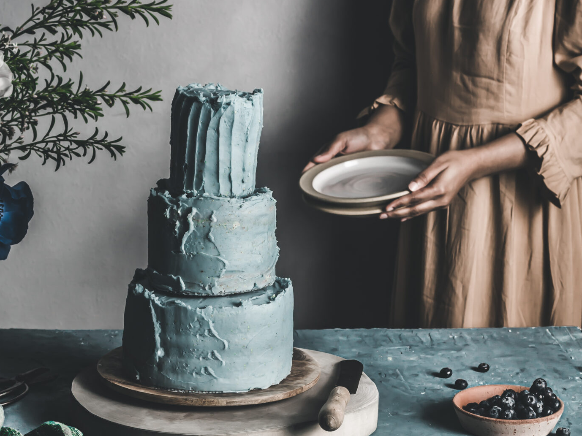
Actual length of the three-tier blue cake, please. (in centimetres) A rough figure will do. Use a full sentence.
From one end to the other, the three-tier blue cake is roughly 31 centimetres.

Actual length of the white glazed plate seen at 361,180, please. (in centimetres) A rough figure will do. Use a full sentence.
From one end to the other, the white glazed plate seen at 361,180 is roughly 17 centimetres.

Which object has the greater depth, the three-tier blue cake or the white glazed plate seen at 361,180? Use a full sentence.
Between the three-tier blue cake and the white glazed plate seen at 361,180, the more distant from the lens is the white glazed plate.

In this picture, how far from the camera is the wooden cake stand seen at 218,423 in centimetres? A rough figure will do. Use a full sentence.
In camera coordinates, the wooden cake stand seen at 218,423 has a depth of 145 centimetres.

